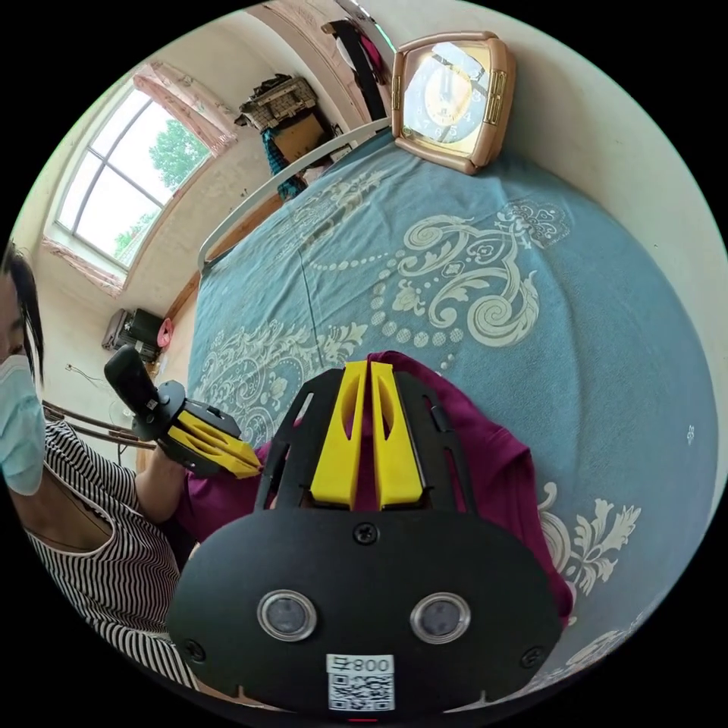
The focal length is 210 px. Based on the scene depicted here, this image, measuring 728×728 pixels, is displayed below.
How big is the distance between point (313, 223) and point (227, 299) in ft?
1.201

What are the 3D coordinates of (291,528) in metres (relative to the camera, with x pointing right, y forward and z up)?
(-0.019, 0.045, -0.041)

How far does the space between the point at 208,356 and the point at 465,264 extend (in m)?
0.685

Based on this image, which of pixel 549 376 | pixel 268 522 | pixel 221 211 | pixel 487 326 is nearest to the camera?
pixel 268 522

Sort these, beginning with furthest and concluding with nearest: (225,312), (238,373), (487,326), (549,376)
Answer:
(225,312)
(238,373)
(487,326)
(549,376)

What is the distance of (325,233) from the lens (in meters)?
0.475

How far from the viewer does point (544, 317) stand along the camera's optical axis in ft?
0.724

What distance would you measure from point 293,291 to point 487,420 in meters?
0.448

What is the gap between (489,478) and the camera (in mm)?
193

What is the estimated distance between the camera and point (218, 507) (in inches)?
13.95

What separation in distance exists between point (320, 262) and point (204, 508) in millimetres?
653

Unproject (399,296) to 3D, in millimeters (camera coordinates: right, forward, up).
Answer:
(58, 330, 121)

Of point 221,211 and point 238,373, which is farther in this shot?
point 221,211

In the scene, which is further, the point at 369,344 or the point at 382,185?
the point at 382,185

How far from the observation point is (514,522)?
0.549 feet

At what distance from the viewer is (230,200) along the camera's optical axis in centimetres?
220.9

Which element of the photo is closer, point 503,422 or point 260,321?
point 503,422

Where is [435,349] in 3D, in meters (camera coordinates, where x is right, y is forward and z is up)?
(0.099, 0.281, 0.029)

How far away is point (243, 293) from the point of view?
0.558 m

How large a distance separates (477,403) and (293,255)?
1.770 ft

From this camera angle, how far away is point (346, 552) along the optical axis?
4.1 centimetres

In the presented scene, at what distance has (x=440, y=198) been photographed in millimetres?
358

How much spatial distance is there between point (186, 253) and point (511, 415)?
4457 mm
